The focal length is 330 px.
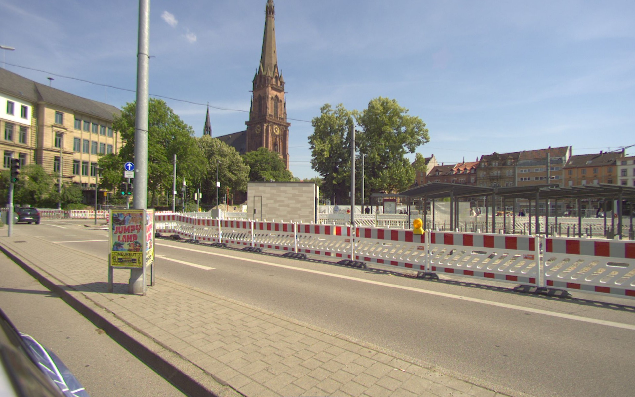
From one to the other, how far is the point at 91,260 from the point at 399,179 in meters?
49.6

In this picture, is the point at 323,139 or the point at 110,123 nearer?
the point at 323,139

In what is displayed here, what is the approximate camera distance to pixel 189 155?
59.6 meters

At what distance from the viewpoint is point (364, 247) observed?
48.8 feet

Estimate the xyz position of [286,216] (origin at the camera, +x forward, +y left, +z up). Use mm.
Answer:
(17719, 1386, -985)

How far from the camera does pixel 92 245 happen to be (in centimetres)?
1321

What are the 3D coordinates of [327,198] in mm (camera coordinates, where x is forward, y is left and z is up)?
(58947, -2660, -194)

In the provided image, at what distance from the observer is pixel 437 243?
7.43 meters

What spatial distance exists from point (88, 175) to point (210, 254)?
70.7m

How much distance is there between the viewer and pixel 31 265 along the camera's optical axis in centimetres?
765

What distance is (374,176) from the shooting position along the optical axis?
59431mm

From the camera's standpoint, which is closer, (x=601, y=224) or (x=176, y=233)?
(x=176, y=233)

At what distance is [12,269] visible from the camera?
310 inches

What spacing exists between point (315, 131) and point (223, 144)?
20.1 metres

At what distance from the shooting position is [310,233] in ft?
33.0

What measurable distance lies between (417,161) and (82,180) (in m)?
65.2

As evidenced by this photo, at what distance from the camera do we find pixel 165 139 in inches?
2266

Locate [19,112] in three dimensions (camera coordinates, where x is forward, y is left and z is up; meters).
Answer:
(56.05, 49.88, 14.03)

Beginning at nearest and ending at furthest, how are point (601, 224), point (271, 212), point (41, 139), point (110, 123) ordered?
1. point (271, 212)
2. point (601, 224)
3. point (41, 139)
4. point (110, 123)

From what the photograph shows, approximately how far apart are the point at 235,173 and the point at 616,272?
65791mm

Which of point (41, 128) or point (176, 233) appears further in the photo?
point (41, 128)

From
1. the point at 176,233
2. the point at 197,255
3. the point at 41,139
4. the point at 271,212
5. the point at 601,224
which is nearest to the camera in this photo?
the point at 197,255

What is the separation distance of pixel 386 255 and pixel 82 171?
75.3 metres
